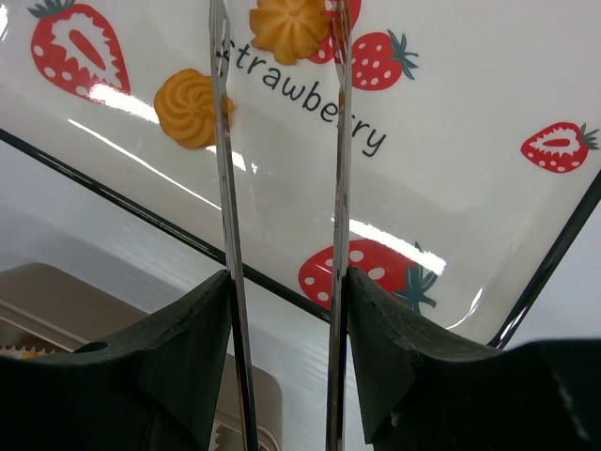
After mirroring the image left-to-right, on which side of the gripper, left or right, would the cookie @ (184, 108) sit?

right

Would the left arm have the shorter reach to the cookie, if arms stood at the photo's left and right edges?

yes

